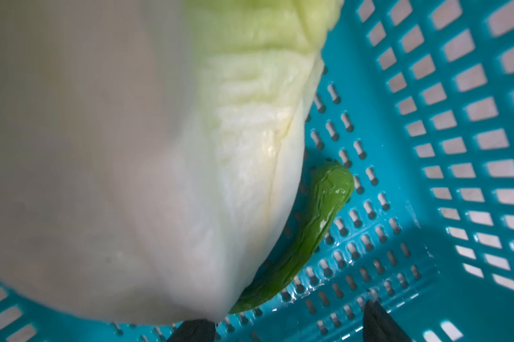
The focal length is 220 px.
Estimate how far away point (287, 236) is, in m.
0.121
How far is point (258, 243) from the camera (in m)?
0.090
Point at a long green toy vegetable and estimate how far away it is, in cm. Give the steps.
Position in the image: (332, 181)
Edges: (258, 306), (343, 166)
Span in the image = √((343 - 258)² + (306 - 166)²) = 164 px
Physical span ≈ 8.0 cm
Depth = focal length × physical span / span in the image = 220 × 8.0 / 164 = 10.7 cm
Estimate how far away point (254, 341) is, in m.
0.130
